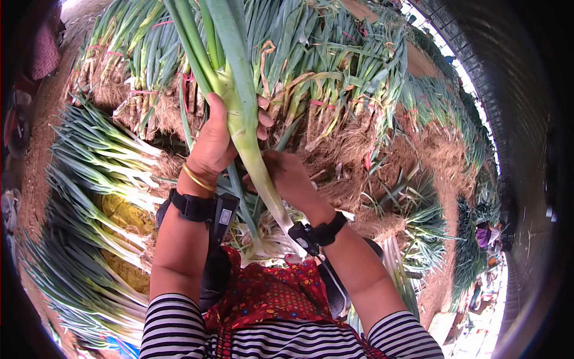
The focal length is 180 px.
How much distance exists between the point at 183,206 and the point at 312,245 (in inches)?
8.95

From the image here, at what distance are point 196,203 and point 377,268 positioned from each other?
1.025ft

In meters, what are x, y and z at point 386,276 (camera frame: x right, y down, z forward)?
(0.188, 0.179, 0.247)

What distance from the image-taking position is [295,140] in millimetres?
765

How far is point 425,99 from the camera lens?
53.40 inches

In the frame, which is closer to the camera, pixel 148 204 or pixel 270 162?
pixel 270 162

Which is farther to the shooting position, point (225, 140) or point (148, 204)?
point (148, 204)

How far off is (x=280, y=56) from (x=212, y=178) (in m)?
0.562

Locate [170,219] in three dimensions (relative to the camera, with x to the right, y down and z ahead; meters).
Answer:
(-0.158, 0.065, 0.227)

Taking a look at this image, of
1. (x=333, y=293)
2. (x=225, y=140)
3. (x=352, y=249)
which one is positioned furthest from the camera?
(x=333, y=293)

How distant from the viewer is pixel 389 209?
1.094 m

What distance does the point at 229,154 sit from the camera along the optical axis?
0.258 meters

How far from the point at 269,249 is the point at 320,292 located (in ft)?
0.945

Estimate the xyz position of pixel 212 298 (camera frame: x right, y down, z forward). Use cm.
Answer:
(-14.5, 26.8, 31.4)

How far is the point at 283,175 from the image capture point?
0.929 feet

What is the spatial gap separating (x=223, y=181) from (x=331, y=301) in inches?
21.65

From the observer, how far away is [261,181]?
27.0 cm

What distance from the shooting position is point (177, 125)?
616 millimetres

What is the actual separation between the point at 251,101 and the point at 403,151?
1508 mm

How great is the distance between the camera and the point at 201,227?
25.2cm

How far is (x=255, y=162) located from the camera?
0.250 m

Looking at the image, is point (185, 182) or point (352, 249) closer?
point (185, 182)

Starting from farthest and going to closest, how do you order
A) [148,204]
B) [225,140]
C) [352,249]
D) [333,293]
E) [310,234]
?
[148,204] > [333,293] > [310,234] > [352,249] > [225,140]
